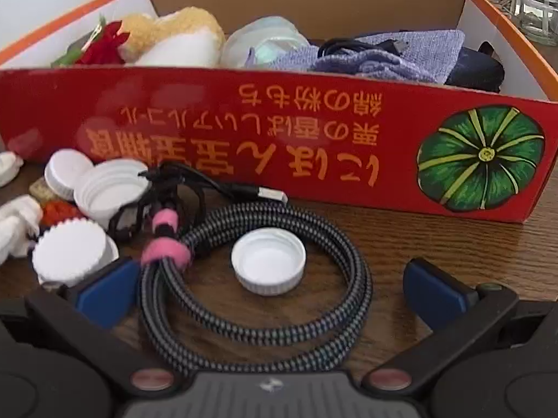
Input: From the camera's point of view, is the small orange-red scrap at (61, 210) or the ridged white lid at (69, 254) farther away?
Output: The small orange-red scrap.
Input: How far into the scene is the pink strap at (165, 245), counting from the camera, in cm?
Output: 14.5 cm.
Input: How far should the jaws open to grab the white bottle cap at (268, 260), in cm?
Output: 3.0 cm.
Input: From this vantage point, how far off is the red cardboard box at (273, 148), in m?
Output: 0.183 m.
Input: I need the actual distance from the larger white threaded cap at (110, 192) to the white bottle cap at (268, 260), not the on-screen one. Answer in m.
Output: 0.086 m.
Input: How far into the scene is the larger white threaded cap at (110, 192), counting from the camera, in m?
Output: 0.188 m.
